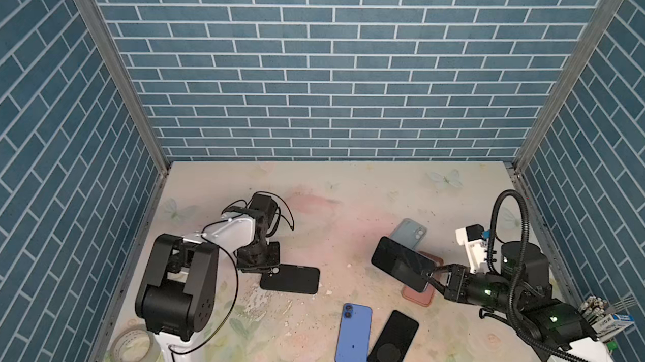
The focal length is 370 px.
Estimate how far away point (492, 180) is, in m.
1.23
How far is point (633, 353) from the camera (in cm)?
81.8
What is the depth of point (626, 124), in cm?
82.6
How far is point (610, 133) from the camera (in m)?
0.88
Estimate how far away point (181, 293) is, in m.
0.53
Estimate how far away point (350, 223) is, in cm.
108.6
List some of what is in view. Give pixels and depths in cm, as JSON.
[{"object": "black smartphone", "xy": [396, 337], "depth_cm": 86.8}]
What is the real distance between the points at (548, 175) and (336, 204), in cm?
64.7
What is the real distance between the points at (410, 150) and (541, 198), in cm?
43.0
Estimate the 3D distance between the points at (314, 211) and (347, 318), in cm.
34.2
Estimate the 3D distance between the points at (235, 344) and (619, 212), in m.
0.93
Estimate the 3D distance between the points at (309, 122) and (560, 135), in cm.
72.9
